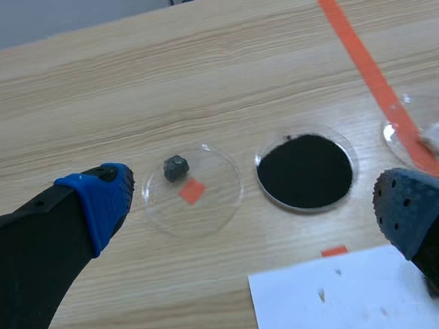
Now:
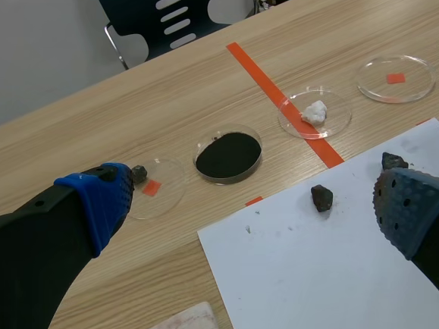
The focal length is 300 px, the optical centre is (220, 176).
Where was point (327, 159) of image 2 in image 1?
out of view
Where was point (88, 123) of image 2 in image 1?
[118, 71]
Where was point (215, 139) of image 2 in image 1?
[289, 138]
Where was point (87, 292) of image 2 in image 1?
[90, 324]
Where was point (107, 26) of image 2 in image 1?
out of view
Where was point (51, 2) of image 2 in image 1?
out of view
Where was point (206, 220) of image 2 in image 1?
[263, 263]
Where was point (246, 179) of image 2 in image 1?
[327, 213]
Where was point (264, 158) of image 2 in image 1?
[356, 188]
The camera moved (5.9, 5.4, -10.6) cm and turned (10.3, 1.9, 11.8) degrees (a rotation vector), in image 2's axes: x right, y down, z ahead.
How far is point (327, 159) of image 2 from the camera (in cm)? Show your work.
Same point in image 1: out of view, so can't triangulate
Depth: about 34.0 cm
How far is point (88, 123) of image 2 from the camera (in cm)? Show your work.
Same point in image 1: (118, 71)
Lens distortion: small
With the camera's turn undone = (118, 71) rotated by (-10.3, -1.9, -11.8) degrees = (98, 150)
Shift in y = 150 - 123 = 27 px
Pixels from centre = 150 - 176 = -26 px
Depth = (focal length * move down - pixels from centre * move ahead) / shift = (300 * 5.4 - (-26) * (-10.6)) / 27 = (1620 - 275.6) / 27 = 1344.4 / 27 = 49.8 cm
